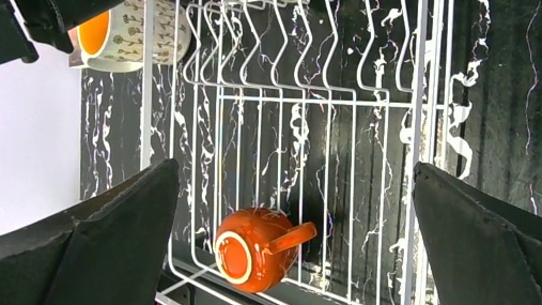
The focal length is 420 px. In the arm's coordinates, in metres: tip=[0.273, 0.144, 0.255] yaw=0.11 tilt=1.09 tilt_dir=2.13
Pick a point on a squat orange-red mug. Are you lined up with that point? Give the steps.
Squat orange-red mug: at (257, 240)
Where the gripper would land if lowered straight down: (490, 151)
Error right in the picture ≈ -0.189 m
Error up in the picture ≈ -0.084 m
Picture right, in the arm's axes = (cos(yaw), sin(yaw)) = (cos(0.11), sin(0.11)) = (0.994, 0.110)
Picture up, in the arm's axes = (-sin(yaw), cos(yaw)) = (-0.110, 0.994)
Move = error right * picture right + error up * picture up = -0.189 * (0.994, 0.110) + (-0.084) * (-0.110, 0.994) = (-0.179, -0.104) m
Target = tip + move = (0.273, 0.144) + (-0.179, -0.104) = (0.094, 0.040) m
Length of the move = sqrt((-0.179)^2 + (-0.104)^2) = 0.207 m
Lined up (within 0.02 m)? 0.207 >= 0.02, so no
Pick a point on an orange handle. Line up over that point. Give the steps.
Orange handle: at (302, 233)
Where the gripper would land if lowered straight down: (490, 151)
Error right in the picture ≈ -0.157 m
Error up in the picture ≈ -0.077 m
Picture right, in the arm's axes = (cos(yaw), sin(yaw)) = (cos(0.11), sin(0.11)) = (0.994, 0.110)
Picture up, in the arm's axes = (-sin(yaw), cos(yaw)) = (-0.110, 0.994)
Move = error right * picture right + error up * picture up = -0.157 * (0.994, 0.110) + (-0.077) * (-0.110, 0.994) = (-0.148, -0.094) m
Target = tip + move = (0.273, 0.144) + (-0.148, -0.094) = (0.125, 0.050) m
Length of the move = sqrt((-0.148)^2 + (-0.094)^2) = 0.175 m
Lined up before the move (within 0.02 m)? 0.175 >= 0.02, so no
